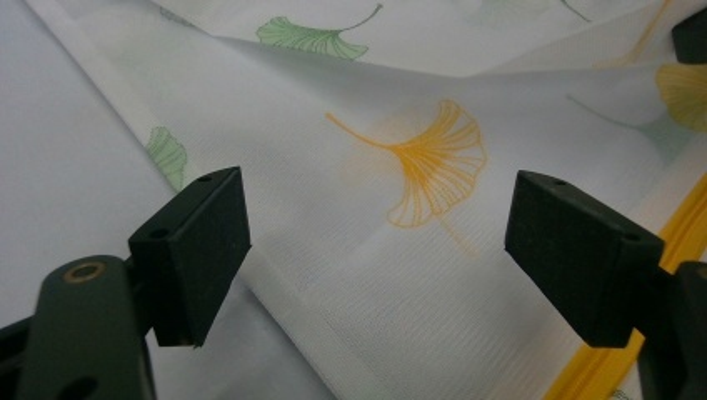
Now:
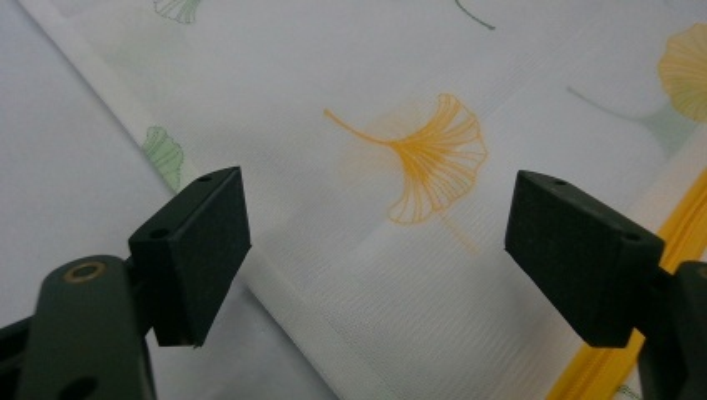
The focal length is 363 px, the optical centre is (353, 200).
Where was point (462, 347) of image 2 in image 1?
[460, 349]
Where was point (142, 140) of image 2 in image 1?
[146, 140]
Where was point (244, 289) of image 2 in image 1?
[244, 288]
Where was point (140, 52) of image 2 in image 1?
[146, 53]
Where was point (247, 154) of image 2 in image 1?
[249, 155]
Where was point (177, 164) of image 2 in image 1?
[180, 164]
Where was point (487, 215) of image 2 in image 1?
[486, 219]
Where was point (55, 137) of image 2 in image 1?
[61, 136]
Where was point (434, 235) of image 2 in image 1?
[433, 238]
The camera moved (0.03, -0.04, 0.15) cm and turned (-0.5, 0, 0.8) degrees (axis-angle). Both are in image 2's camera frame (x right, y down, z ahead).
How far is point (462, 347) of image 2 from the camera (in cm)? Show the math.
Same point in image 1: (460, 349)
Lens distortion: small
Without the rotation = (460, 349) rotated by (0.5, 0, -0.8) degrees = (462, 344)
Disparity in y = 344 − 347 = -3 px, too small to triangulate
Depth by eye ≈ 10.2 cm
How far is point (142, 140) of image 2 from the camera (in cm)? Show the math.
Same point in image 1: (146, 140)
Lens distortion: small
Without the rotation = (146, 140) rotated by (0.5, 0, -0.8) degrees = (145, 140)
Disparity in x = 145 − 142 = 3 px, too small to triangulate
Depth by eye ≈ 13.6 cm
